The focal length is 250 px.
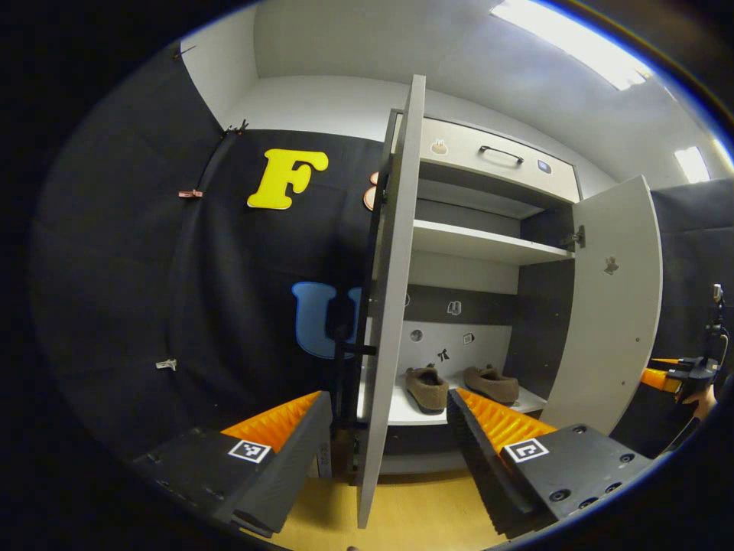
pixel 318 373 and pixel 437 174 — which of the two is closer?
pixel 437 174

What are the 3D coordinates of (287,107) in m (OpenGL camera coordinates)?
(-0.439, 0.979, -0.930)

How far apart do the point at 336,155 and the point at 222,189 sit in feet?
1.682

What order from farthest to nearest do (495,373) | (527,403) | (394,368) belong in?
(495,373) > (527,403) > (394,368)

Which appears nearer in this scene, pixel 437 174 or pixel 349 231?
pixel 437 174

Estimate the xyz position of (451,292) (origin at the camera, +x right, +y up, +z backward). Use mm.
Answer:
(260, -60, -719)

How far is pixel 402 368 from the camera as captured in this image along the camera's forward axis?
2.313ft

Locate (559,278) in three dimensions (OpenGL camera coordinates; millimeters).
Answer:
(511, -6, -506)

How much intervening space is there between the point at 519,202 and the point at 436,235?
33.4cm

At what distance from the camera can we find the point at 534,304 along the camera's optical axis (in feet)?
1.981

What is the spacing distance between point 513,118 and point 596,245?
6.932 ft

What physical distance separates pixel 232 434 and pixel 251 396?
0.986 meters

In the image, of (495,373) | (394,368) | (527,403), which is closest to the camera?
(394,368)

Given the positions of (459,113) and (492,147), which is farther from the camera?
(459,113)

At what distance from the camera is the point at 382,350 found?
0.173m

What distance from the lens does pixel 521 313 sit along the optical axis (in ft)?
2.181

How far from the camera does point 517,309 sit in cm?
69.4

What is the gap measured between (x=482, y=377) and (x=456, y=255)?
421 millimetres

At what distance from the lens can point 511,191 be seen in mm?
509

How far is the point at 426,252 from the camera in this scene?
0.722 m

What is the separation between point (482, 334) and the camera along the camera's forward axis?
0.707m

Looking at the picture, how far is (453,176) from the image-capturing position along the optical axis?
1.653 ft

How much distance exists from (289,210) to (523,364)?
3.364ft
